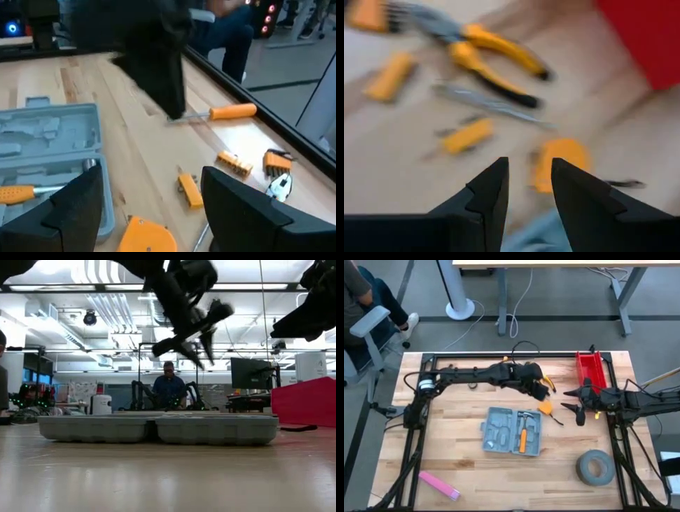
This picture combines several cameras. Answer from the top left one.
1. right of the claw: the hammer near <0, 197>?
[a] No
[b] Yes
[a]
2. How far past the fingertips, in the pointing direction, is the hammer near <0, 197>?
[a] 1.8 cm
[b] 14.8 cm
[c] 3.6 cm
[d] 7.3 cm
[b]
